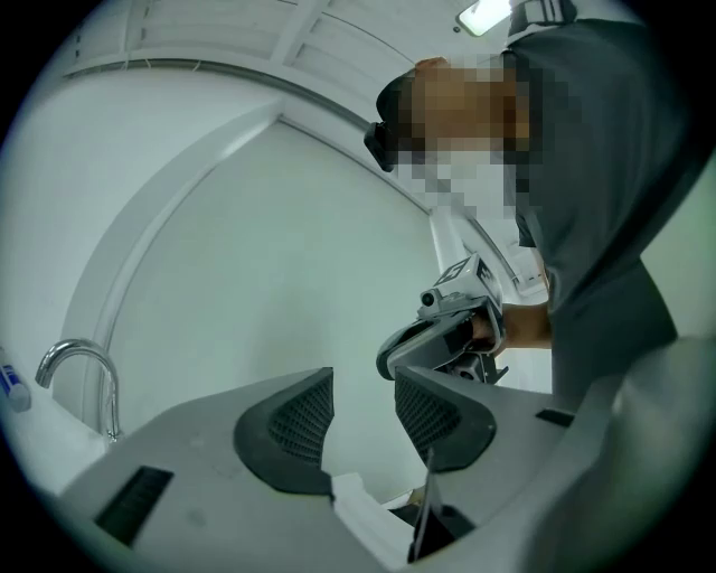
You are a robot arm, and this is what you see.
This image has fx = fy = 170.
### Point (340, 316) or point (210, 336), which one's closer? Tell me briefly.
Point (210, 336), I think.

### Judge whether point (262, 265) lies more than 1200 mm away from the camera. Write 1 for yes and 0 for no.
0

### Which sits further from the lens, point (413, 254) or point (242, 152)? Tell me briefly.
It's point (413, 254).

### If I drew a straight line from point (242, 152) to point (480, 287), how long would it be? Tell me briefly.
My estimate is 1108 mm.

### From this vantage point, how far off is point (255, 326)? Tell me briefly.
Point (255, 326) sits about 480 mm away.

